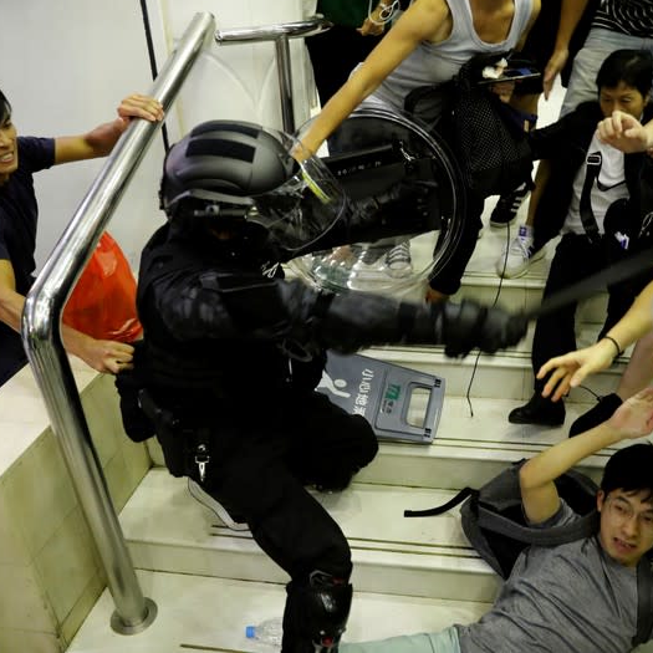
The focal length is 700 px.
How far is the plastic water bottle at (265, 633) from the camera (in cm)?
185.1
